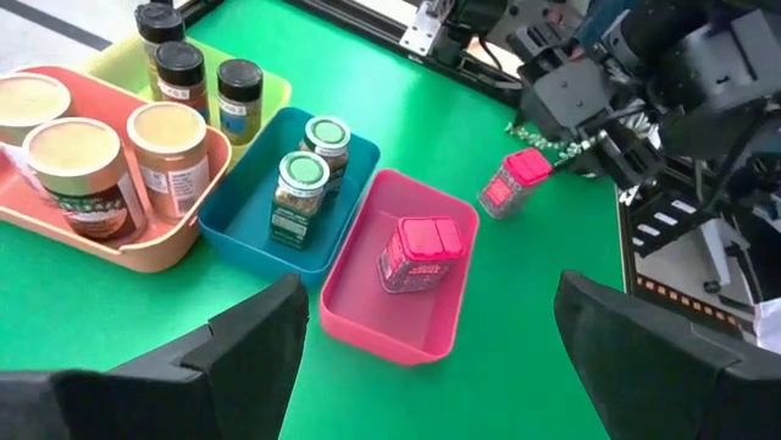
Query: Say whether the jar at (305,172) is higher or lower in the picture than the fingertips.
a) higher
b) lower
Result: a
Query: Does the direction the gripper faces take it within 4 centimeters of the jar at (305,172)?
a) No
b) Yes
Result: a
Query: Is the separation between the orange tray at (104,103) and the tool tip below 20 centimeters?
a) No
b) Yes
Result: a
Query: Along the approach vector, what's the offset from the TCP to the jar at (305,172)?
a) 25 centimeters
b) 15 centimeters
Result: a
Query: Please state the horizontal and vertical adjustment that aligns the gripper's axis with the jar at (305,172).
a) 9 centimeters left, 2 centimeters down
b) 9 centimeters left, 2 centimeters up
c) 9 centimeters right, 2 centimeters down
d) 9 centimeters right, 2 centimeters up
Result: a
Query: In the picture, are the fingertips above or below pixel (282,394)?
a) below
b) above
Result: b
